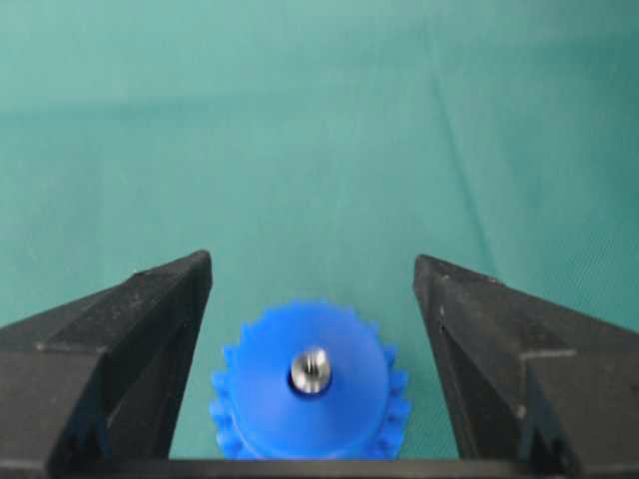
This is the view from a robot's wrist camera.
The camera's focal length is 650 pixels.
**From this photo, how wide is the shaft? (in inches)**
0.5

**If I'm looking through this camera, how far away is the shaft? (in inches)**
7.7

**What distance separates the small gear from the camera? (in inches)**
7.6

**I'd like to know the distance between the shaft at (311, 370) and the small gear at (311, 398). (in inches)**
0.3

